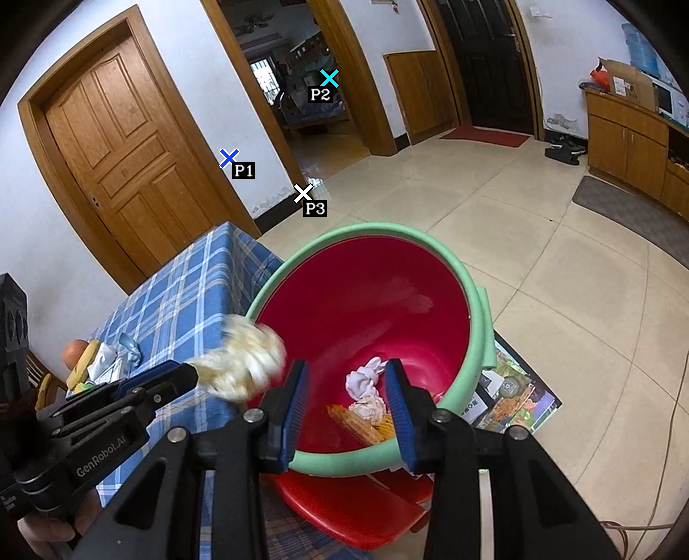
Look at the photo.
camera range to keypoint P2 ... 9.4 ft
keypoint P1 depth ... 4.3 ft
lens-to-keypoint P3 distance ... 5.6 ft
